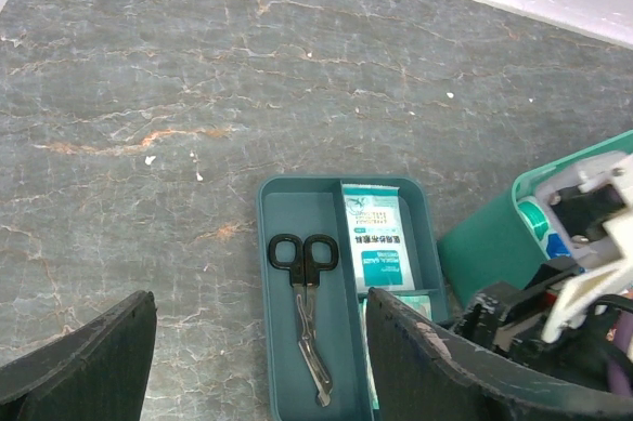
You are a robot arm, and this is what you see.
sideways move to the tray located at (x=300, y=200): Right by 0.036 m.
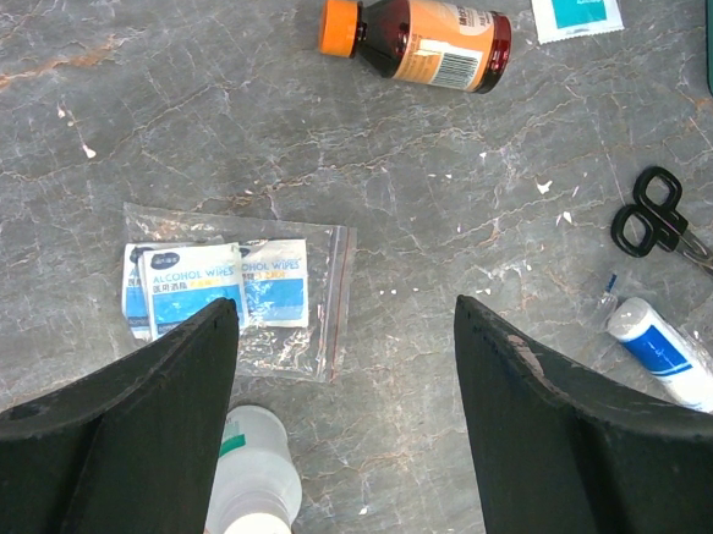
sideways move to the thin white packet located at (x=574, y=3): Right by 0.145 m.
